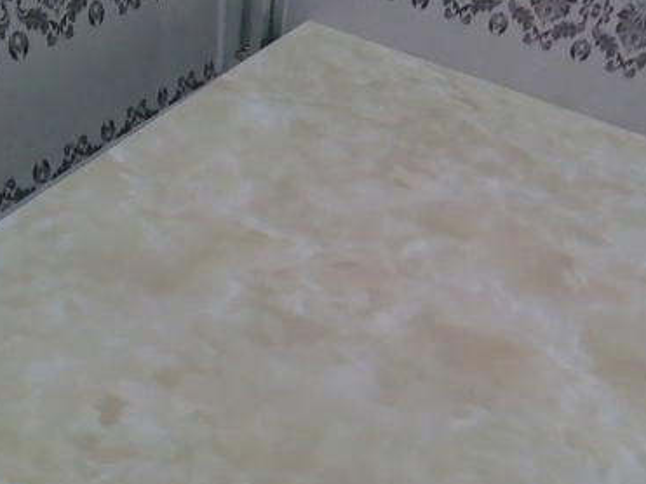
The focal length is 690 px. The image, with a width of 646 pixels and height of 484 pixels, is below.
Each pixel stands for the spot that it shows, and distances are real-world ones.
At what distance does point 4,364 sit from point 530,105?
37.9cm

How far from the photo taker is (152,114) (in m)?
0.50

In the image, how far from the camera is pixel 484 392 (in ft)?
0.91

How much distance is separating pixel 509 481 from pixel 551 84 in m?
0.33

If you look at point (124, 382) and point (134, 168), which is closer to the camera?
point (124, 382)

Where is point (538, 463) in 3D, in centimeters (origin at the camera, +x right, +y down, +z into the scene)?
(8.2, 8.5, 25.2)

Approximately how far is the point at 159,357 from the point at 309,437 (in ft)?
0.22

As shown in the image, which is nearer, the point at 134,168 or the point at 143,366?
the point at 143,366

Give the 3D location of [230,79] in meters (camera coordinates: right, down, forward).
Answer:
(-0.059, -0.105, 0.456)

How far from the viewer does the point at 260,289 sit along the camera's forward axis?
30.8 cm

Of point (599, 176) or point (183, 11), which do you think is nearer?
point (599, 176)

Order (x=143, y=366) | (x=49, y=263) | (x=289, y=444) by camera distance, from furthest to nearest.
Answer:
(x=49, y=263), (x=143, y=366), (x=289, y=444)

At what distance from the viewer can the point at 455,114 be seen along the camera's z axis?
462 mm

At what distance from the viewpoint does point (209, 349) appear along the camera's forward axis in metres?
0.28

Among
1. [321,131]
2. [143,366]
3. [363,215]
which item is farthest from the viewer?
[321,131]

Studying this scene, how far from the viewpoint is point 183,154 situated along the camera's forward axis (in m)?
0.38

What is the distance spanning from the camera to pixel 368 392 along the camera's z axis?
26.9 cm

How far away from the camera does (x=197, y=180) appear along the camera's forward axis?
366mm

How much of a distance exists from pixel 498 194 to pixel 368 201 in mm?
81

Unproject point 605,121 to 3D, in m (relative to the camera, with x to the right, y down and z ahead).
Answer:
(0.203, -0.087, 0.484)

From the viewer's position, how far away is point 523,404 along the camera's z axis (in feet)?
0.90

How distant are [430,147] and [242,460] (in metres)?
0.25

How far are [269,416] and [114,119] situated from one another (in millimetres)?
275
